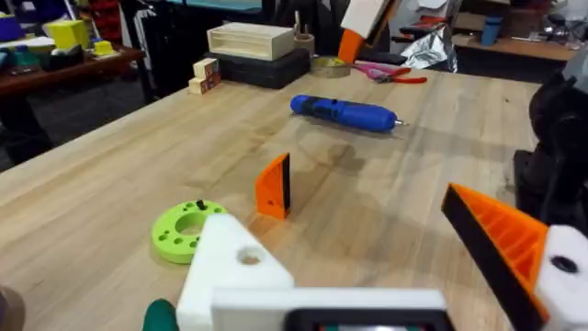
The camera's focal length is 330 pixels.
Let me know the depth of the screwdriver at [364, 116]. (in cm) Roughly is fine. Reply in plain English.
The screwdriver at [364, 116] lies at roughly 59 cm from the camera.
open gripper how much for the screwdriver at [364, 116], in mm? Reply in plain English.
In reality, the screwdriver at [364, 116] is 41 mm wide.
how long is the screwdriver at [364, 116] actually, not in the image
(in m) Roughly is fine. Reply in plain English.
The estimated length of the screwdriver at [364, 116] is 0.22 m.
